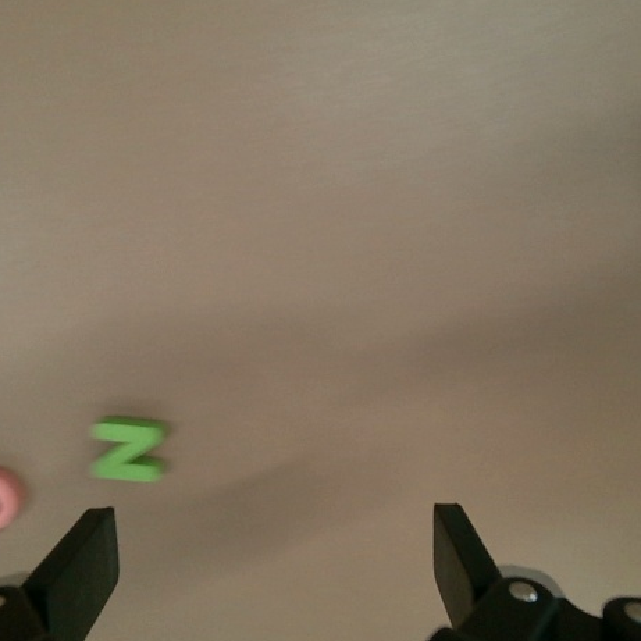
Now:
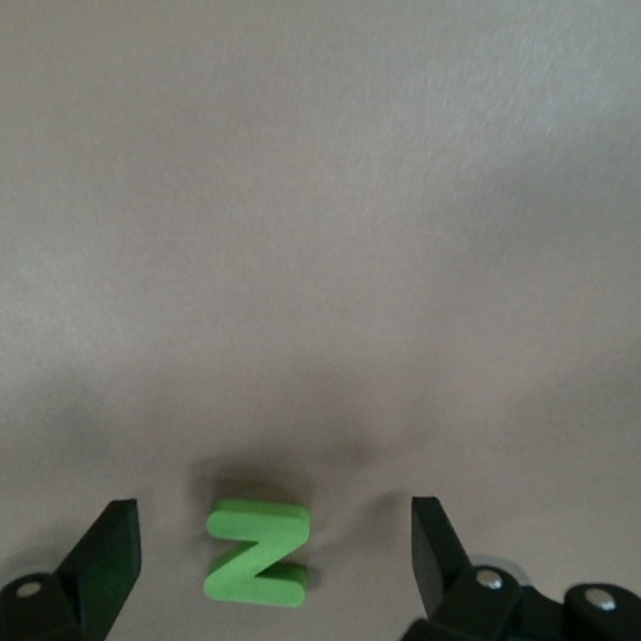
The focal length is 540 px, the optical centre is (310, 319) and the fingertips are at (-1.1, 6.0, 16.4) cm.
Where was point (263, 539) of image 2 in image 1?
[132, 441]
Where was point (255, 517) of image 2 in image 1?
[128, 427]
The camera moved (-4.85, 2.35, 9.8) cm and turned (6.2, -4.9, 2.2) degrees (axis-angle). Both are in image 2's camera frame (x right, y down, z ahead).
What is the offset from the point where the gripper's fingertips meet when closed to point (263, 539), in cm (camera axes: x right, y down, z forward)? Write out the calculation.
Same point in image 1: (132, 441)
Lens distortion: small
Without the rotation = (132, 441) rotated by (-6.2, 4.9, -2.2) degrees = (183, 506)
Parallax in x = 183 − 263 = -80 px
Pixels from centre = 183 − 310 = -127 px
Depth = (focal length × move right − pixels from centre × move ahead) / parallax = (540 × (-4.85) − (-127) × 9.8) / (-80) = (-2619 − (-1244.6)) / (-80) = -1374.4 / (-80) = 17.2 cm
Right of the camera = (x − centre x) × depth / focal length = (263 − 310) × 17.2 / 540 = -1.5 cm
Down from the camera = (y − centre y) × depth / focal length = (539 − 319) × 17.2 / 540 = 7.0 cm
From the fingertips = (right, down, depth) − fingertips = (-1.5, 7.0, 17.2) − (-1.1, 6.0, 16.4) = (-0.4, 1.0, 0.8) cm
Between the fingers? maybe
